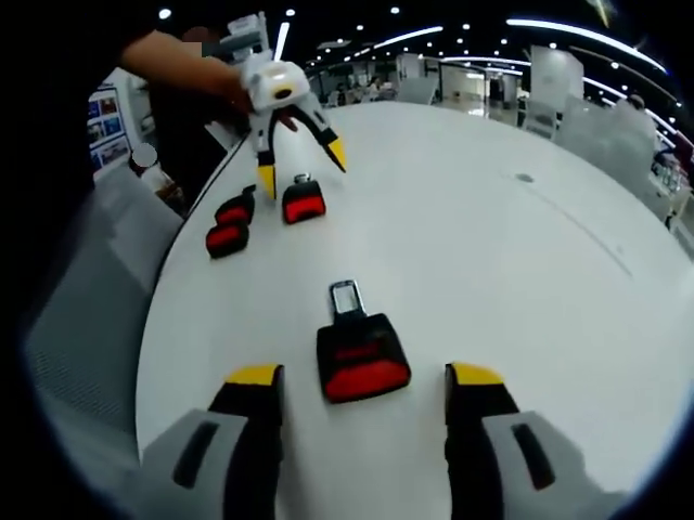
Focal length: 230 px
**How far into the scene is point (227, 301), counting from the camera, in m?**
Maybe 0.192 m.

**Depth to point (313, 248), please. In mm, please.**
Roughly 230 mm.

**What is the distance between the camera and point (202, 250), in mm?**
Somewhere near 261 mm.

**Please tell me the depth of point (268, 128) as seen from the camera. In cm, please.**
I'd say 25.5 cm.

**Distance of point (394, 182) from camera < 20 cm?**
Nope.

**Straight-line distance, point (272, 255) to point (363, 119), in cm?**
Roughly 78.1 cm.

